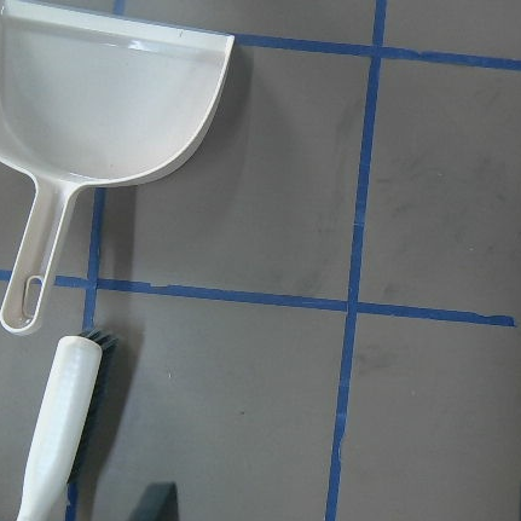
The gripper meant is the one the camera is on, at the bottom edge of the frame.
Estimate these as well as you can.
1. gripper-frame offset to the dustpan handle at pixel x=32, y=278? A rough figure will do.
Left 23 centimetres; up 4 centimetres; forward 30 centimetres.
2. distance camera the white brush handle at pixel x=77, y=355
A rough figure will do.
46 centimetres.
3. Exercise: find the lateral displacement from the fingertips to the white brush handle at pixel x=77, y=355. A rough figure will do.
Left 20 centimetres.
